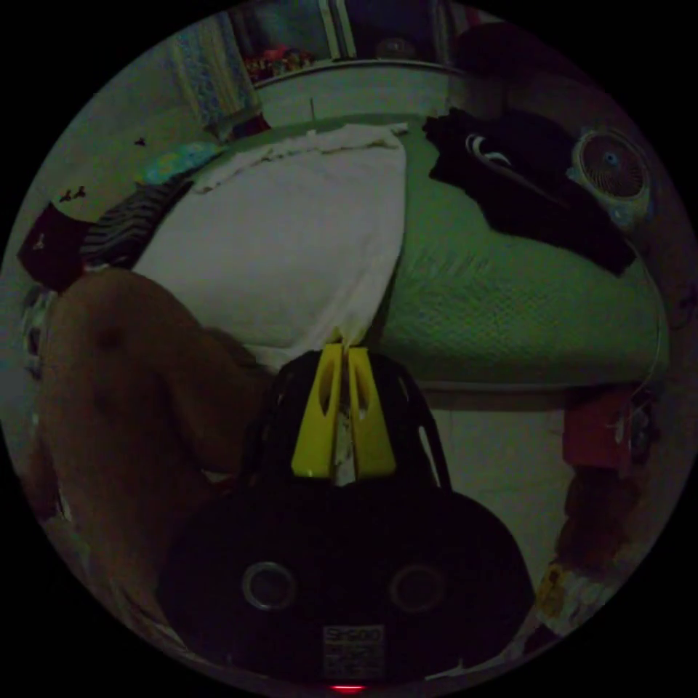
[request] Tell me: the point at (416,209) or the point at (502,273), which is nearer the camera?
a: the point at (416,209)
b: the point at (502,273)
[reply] b
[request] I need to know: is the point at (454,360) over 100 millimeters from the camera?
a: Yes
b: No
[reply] a
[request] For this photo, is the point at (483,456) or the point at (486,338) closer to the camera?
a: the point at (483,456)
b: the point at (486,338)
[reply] b
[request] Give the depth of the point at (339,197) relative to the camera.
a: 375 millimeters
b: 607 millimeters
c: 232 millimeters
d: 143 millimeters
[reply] c
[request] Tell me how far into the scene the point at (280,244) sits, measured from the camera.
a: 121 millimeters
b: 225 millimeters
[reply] b
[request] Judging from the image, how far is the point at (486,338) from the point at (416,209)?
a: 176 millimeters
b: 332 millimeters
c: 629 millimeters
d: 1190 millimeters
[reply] a
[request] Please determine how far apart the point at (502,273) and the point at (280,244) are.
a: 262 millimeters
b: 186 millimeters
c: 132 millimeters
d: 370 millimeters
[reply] a
